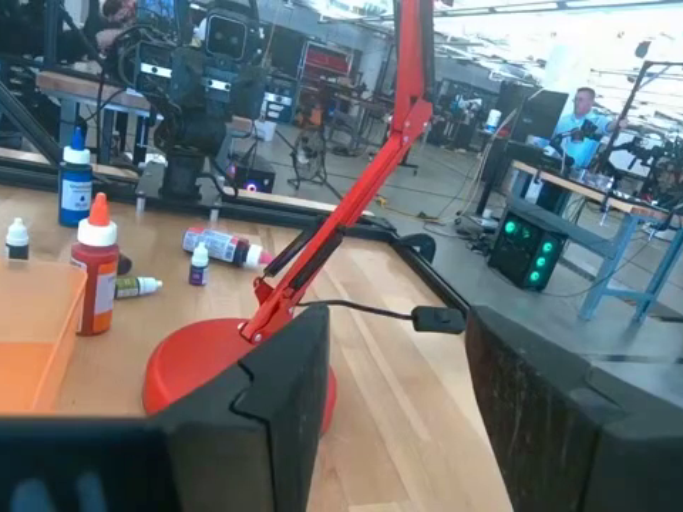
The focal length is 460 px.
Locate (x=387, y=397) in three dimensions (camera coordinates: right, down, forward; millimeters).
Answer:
(41, 126, 410)

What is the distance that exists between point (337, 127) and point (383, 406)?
141.88 inches

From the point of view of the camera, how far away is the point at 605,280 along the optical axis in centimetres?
278.2

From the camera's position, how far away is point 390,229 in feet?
2.803

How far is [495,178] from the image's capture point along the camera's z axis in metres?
3.757

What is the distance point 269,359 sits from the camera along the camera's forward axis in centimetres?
7.7

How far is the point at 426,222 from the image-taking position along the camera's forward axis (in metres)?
4.121

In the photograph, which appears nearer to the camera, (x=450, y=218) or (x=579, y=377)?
(x=579, y=377)

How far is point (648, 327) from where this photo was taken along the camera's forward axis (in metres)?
2.977

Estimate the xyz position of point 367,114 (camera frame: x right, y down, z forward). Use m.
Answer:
(0.220, -1.171, 3.816)

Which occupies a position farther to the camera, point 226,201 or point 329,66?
point 329,66

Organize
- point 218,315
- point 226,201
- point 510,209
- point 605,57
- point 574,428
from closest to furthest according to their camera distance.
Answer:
point 574,428, point 218,315, point 226,201, point 510,209, point 605,57

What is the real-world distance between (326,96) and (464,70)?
4.290 feet

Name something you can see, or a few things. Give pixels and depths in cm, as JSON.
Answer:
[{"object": "small dropper bottles", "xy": [19, 243], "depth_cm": 37.3}]

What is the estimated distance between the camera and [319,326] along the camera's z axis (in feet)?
0.307

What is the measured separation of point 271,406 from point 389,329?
1.566ft

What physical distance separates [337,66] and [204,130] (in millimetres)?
3309

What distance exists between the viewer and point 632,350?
2.563 meters
